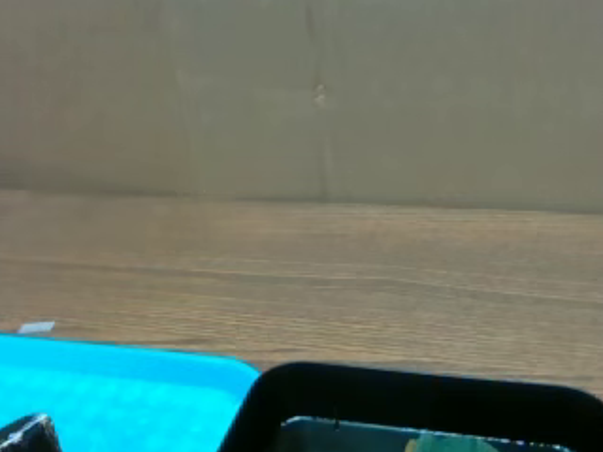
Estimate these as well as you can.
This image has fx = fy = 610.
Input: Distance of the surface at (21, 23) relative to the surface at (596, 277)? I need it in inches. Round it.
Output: about 25 inches
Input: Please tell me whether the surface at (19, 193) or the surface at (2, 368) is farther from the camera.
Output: the surface at (19, 193)
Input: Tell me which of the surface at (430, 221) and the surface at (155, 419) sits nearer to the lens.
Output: the surface at (155, 419)
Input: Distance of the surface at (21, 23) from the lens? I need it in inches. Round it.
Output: about 27 inches
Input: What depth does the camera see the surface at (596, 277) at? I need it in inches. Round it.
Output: about 19 inches
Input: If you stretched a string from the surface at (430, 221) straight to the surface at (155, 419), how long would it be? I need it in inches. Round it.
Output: about 13 inches
